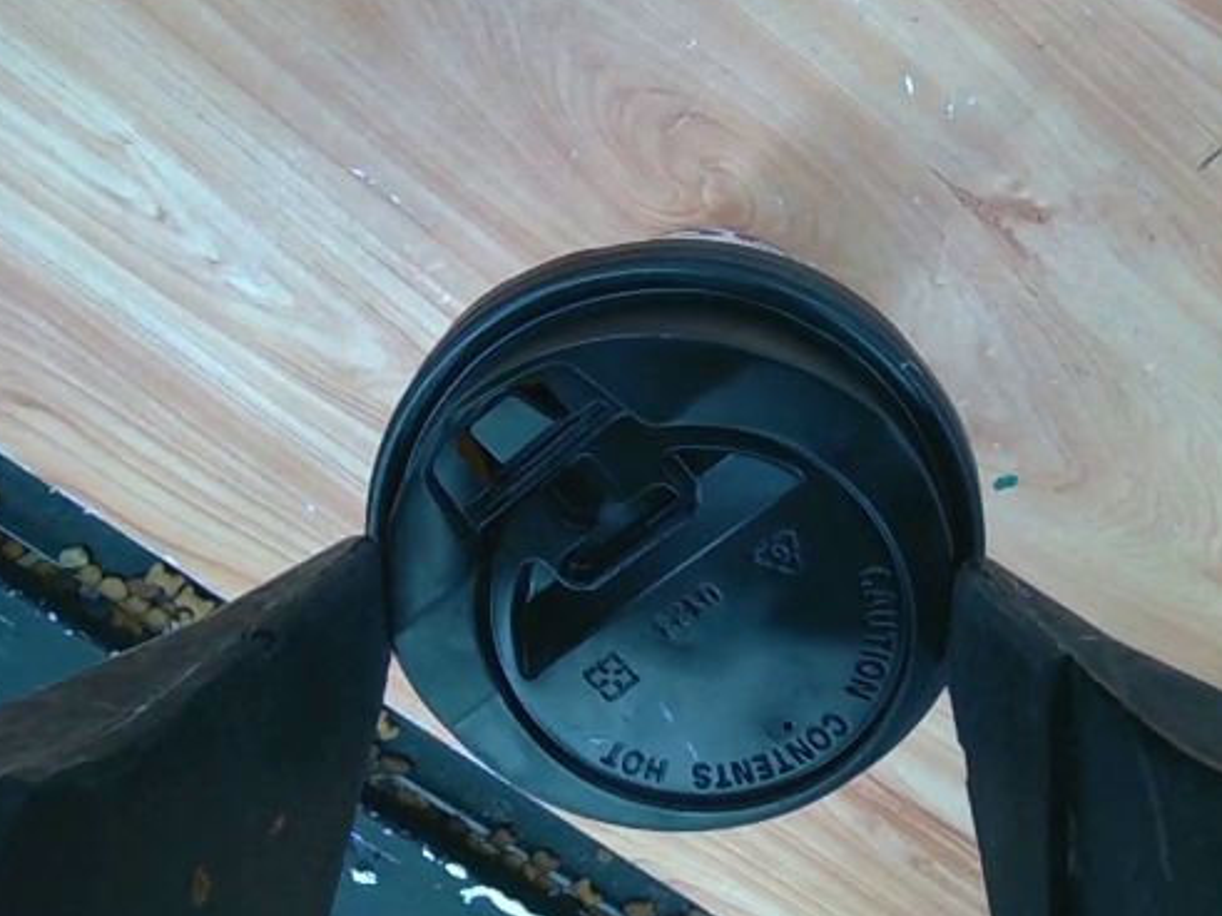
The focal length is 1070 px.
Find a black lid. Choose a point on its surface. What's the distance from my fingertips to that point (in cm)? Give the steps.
Where the fingertips would meet: at (665, 566), depth ≈ 14.9 cm
Black lid: at (678, 511), depth ≈ 14.1 cm
Forward = object depth - fingertip depth = 14.1 - 14.9 = -0.8 cm
Right of the fingertips ≈ 0.2 cm
Down from the fingertips ≈ -0.8 cm
Total distance = sqrt(forward^2 + right^2 + down^2) = sqrt((-0.8)^2 + 0.2^2 + (-0.8)^2) = 1.1 cm
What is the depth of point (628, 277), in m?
0.14
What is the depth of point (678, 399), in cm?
13.5
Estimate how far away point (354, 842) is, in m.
0.31
